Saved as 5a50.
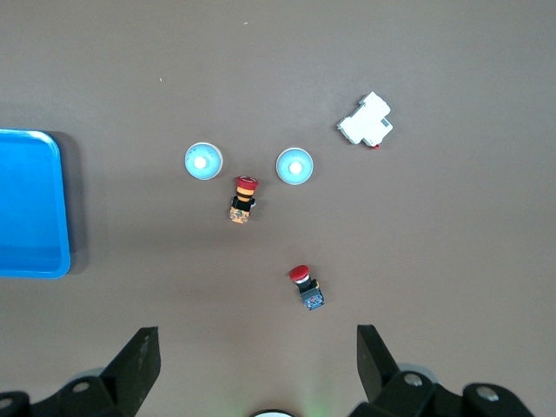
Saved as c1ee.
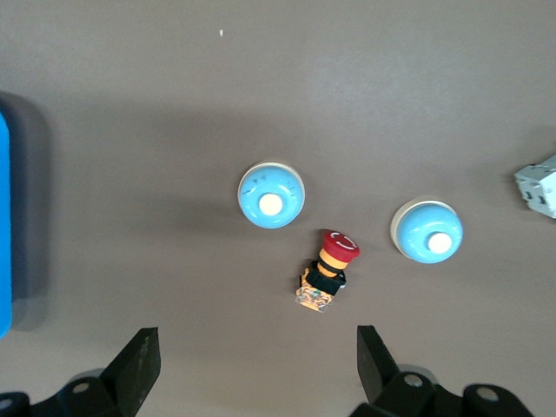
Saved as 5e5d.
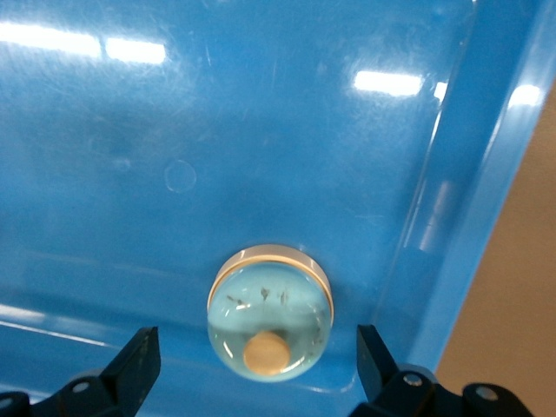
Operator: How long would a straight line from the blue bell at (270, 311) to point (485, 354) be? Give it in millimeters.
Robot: 135
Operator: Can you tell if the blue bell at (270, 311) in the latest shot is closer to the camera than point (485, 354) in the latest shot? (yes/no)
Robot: yes
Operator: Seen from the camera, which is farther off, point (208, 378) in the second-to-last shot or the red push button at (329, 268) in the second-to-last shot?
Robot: point (208, 378) in the second-to-last shot
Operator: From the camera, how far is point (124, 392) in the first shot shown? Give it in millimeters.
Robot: 117
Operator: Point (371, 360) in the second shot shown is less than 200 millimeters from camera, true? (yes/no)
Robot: yes
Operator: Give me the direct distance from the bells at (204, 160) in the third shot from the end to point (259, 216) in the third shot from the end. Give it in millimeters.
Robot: 142
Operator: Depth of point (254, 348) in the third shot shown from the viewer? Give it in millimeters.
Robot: 140
